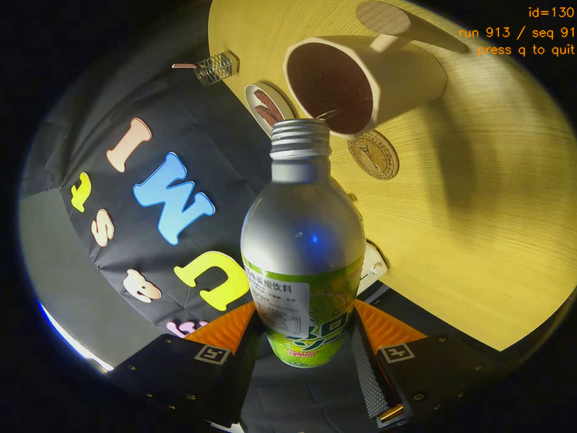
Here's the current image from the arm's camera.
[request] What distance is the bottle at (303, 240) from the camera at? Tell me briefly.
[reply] Close to 3.0in.
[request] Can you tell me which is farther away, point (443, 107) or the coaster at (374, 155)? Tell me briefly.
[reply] Looks like the coaster at (374, 155).
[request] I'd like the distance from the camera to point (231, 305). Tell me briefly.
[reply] It's about 31.9in away.
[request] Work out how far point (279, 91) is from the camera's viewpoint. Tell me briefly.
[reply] Somewhere near 13.0in.
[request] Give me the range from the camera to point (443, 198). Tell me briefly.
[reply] Close to 7.2in.
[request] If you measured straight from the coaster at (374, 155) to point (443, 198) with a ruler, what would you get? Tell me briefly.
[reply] Around 4.7in.
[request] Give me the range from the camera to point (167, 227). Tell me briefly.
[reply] Its depth is about 28.5in.
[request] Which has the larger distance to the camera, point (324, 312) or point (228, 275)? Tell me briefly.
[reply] That would be point (228, 275).
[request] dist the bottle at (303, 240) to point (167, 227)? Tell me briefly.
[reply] Estimated: 32.8in.
